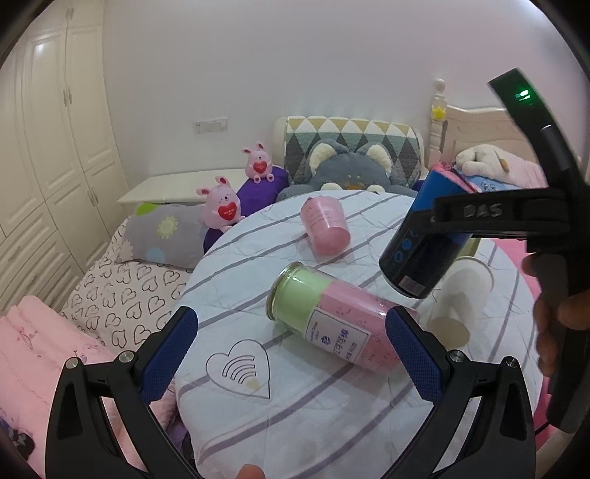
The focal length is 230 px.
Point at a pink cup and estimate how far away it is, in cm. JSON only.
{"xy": [325, 228], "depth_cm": 29.0}
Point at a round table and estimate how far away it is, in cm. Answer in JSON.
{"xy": [295, 398], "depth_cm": 16.5}
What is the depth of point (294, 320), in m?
0.19
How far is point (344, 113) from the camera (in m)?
1.01
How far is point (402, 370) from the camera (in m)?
0.17
